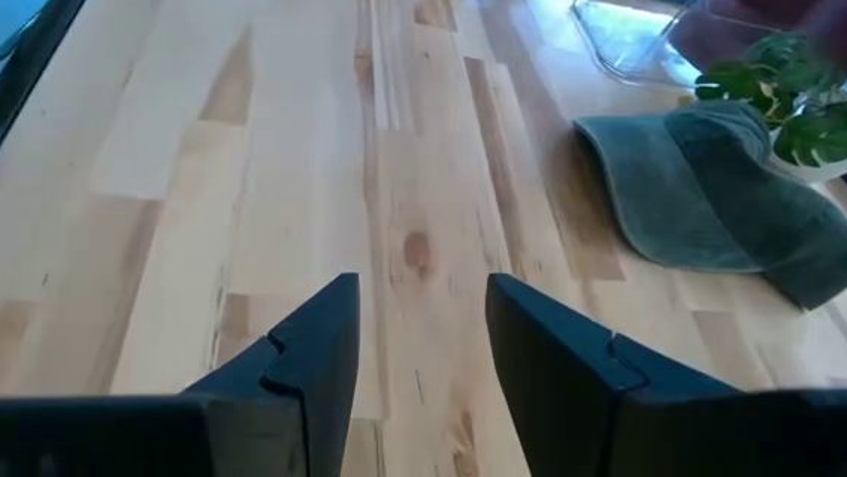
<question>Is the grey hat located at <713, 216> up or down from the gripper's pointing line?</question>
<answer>down</answer>
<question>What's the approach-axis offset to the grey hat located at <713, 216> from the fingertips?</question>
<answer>0.233 meters</answer>
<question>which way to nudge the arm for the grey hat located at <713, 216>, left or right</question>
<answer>right</answer>
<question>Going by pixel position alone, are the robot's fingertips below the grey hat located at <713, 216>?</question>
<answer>yes</answer>
